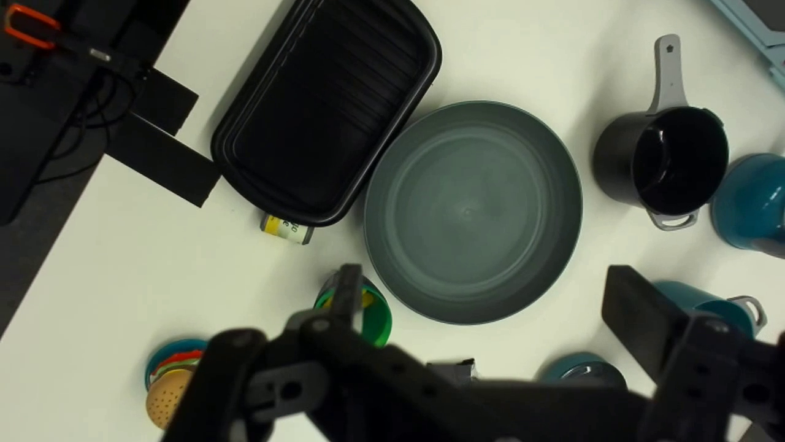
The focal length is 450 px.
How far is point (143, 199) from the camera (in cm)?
46.9
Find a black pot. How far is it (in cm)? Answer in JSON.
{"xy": [660, 151], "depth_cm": 55.4}
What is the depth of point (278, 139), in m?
0.477
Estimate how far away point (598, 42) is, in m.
0.523
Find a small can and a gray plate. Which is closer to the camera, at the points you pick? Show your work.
Small can: at (295, 232), depth ≈ 47.9 cm
Gray plate: at (473, 203), depth ≈ 53.0 cm
Comparison: 47.9 < 53.0
Closer: small can
